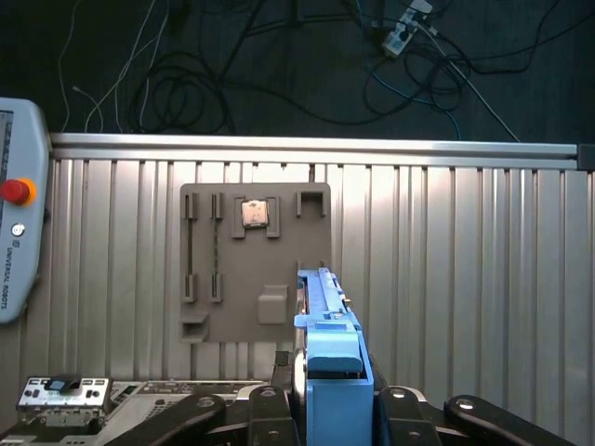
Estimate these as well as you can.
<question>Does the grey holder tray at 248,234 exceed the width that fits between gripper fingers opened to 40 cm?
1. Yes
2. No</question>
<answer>2</answer>
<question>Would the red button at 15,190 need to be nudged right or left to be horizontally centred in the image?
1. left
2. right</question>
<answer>2</answer>
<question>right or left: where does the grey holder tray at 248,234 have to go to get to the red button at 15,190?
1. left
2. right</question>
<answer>1</answer>
